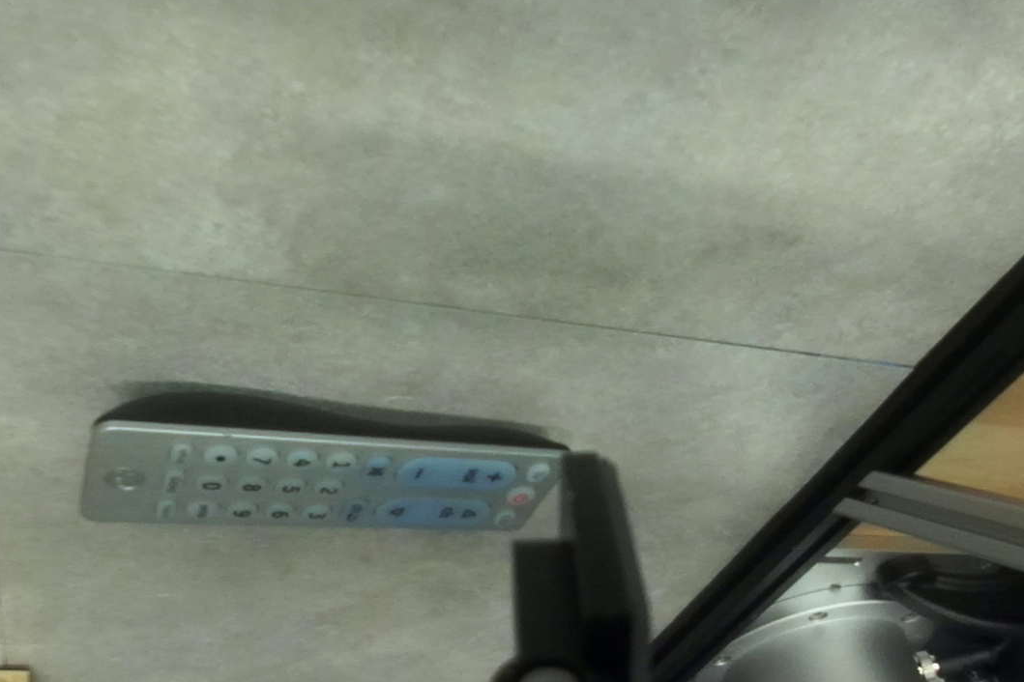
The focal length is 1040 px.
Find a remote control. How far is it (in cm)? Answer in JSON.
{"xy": [206, 457], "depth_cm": 30.3}
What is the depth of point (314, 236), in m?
0.276
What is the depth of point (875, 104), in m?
0.270
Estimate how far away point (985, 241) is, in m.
0.320
